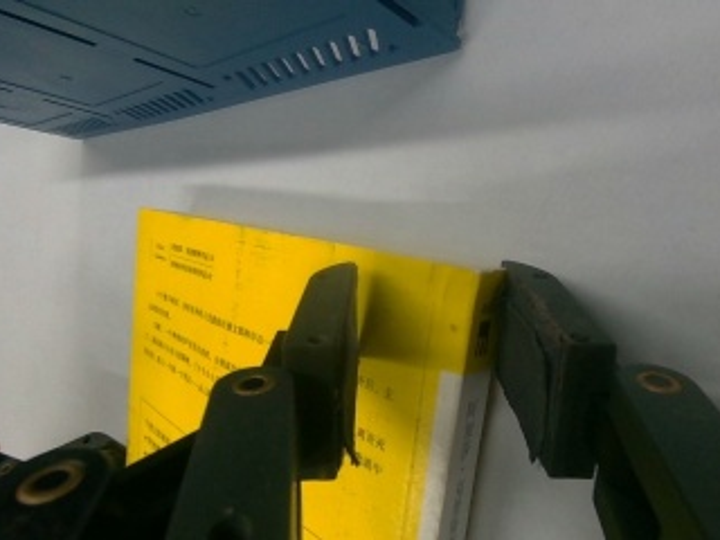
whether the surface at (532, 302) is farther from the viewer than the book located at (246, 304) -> nope
